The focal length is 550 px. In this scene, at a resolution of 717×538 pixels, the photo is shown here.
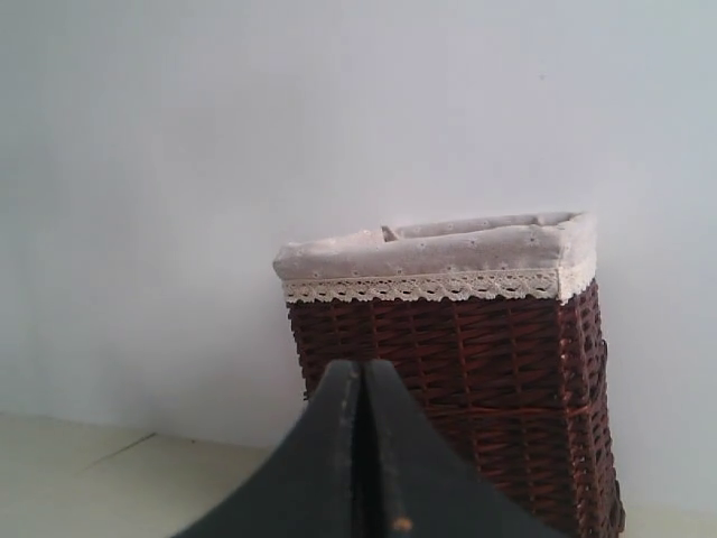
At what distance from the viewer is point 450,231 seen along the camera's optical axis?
722mm

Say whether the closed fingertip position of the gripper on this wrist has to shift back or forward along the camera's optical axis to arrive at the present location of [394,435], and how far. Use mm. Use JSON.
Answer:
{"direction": "back", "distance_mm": 35}

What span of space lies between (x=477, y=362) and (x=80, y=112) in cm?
89.3

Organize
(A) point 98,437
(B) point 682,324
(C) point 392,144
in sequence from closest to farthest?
(B) point 682,324
(C) point 392,144
(A) point 98,437

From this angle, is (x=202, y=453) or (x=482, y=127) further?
(x=202, y=453)

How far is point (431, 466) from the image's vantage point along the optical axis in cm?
7.7

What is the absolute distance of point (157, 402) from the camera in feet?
3.60

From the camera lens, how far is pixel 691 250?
59.7 cm

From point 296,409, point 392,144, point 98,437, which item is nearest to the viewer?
point 392,144

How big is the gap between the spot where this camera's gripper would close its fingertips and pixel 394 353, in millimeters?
425

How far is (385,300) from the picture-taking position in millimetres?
531

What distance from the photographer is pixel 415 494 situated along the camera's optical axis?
0.07 meters

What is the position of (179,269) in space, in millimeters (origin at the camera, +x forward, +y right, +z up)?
(990, -316, -40)

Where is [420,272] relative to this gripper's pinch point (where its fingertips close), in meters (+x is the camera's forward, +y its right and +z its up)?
(0.384, 0.059, 0.008)

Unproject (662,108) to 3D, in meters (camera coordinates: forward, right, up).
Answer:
(0.589, 0.323, 0.147)

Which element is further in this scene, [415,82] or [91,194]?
[91,194]

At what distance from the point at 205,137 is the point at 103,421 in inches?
27.22

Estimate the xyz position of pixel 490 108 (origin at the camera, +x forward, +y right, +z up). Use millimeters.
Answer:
(677, 163, 170)

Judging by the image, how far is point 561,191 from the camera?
2.143 feet

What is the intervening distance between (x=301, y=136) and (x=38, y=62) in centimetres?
60.4

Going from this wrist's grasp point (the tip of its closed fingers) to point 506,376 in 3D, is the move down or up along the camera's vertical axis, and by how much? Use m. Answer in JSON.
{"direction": "down", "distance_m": 0.082}

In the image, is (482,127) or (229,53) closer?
(482,127)

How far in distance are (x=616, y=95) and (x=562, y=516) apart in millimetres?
431

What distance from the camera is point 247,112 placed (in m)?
0.85

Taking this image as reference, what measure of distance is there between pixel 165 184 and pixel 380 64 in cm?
45.1

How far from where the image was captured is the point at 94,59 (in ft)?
3.25

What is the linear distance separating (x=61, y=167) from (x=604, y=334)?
1006 millimetres
